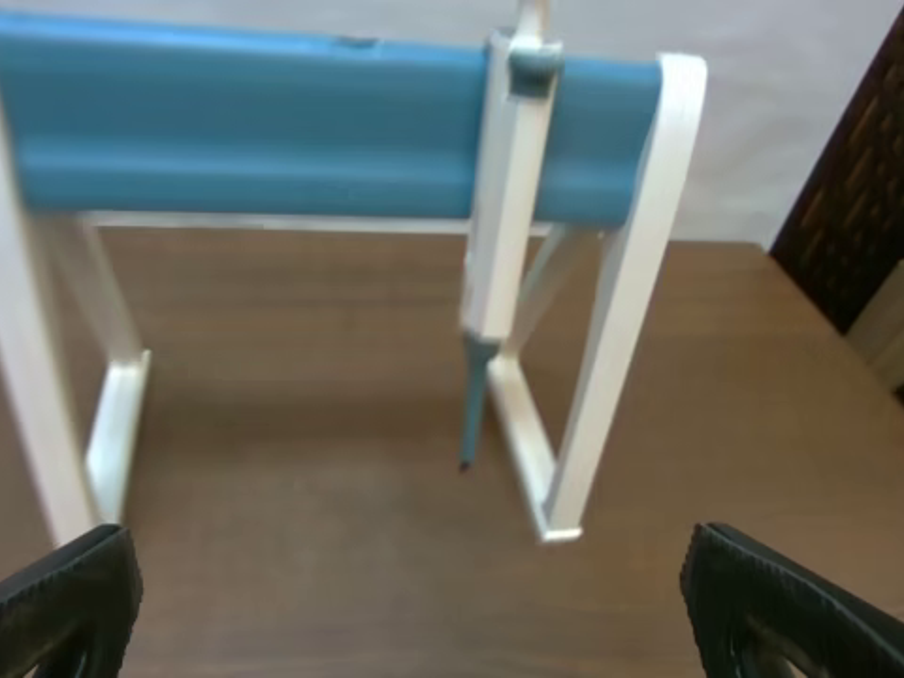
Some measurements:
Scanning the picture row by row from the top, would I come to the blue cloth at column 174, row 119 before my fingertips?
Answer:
Yes.
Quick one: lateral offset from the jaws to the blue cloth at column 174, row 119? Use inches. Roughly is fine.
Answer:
About 4 inches to the left, I think.
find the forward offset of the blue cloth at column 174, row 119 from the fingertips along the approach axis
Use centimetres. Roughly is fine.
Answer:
Something like 18 centimetres.
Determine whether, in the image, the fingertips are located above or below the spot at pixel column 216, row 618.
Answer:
In the image, the fingertips are above the spot at pixel column 216, row 618.
